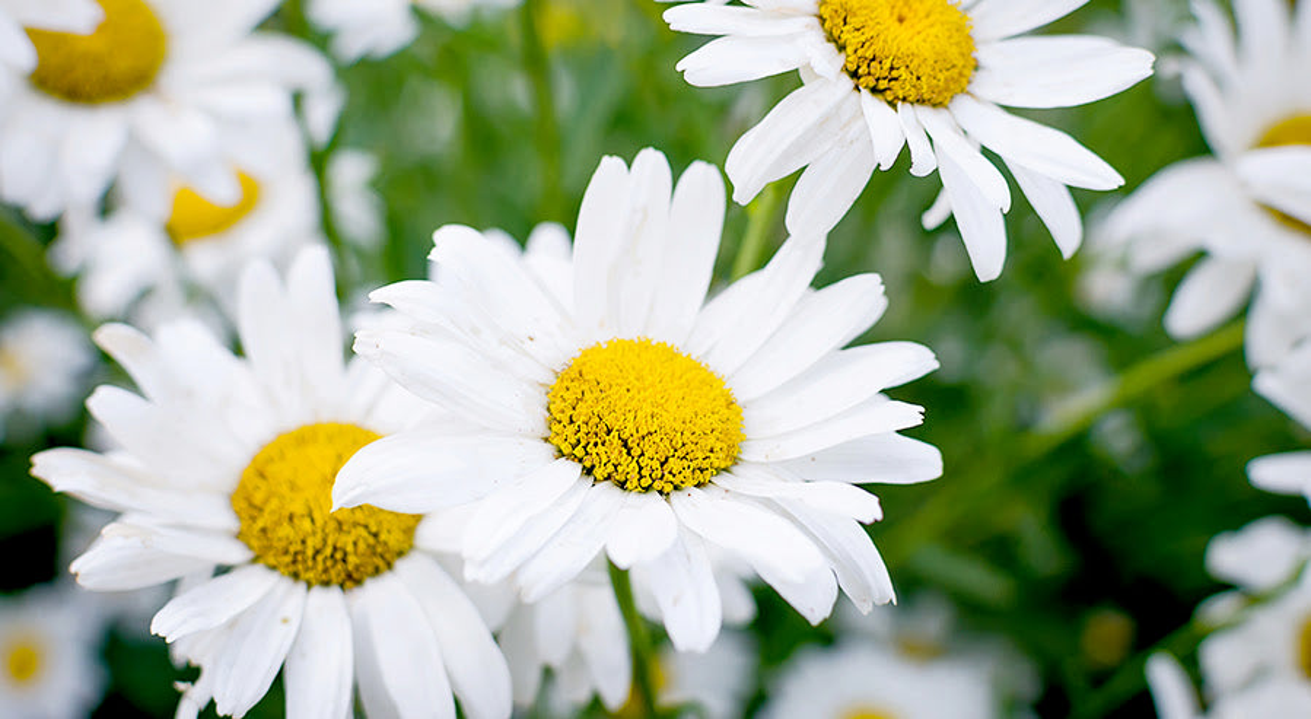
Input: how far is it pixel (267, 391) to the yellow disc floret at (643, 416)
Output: about 1.9 inches
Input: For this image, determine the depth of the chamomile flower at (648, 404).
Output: about 6.8 inches
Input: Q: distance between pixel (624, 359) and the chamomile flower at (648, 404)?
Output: about 0.3 inches
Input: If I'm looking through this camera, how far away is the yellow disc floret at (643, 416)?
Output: about 6.8 inches
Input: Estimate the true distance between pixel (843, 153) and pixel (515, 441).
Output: about 1.8 inches
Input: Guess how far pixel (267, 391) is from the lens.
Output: about 7.7 inches
